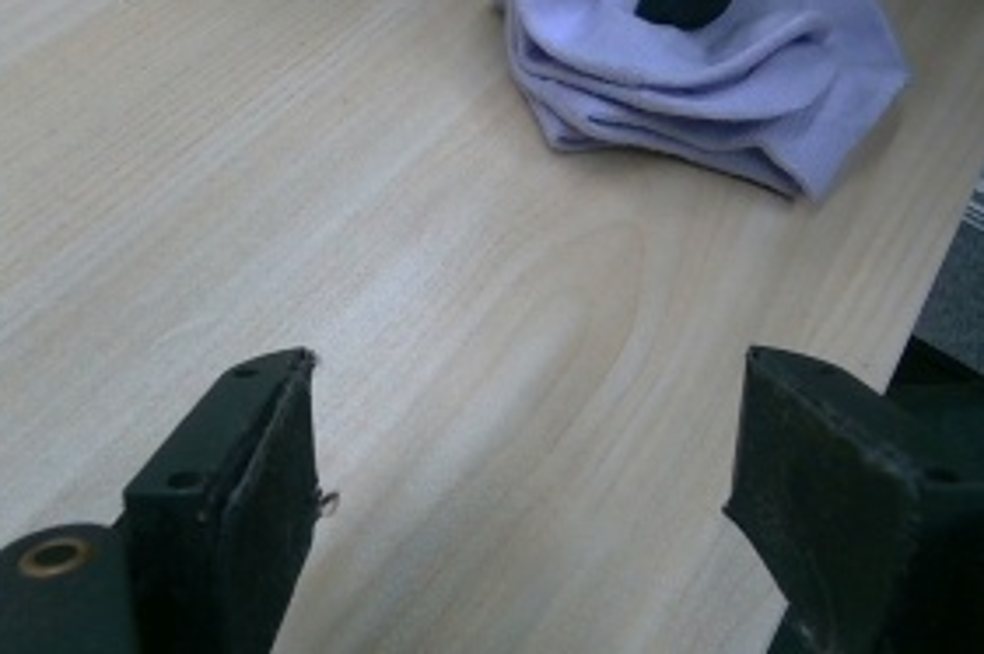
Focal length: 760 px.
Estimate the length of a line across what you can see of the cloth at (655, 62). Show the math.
True span ≈ 9.6 cm
Edges: (509, 62), (901, 62)
Span in pixels = 901 - 509 = 392 px
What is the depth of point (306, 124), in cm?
16.8
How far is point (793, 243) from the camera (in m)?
0.175
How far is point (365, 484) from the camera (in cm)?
13.2
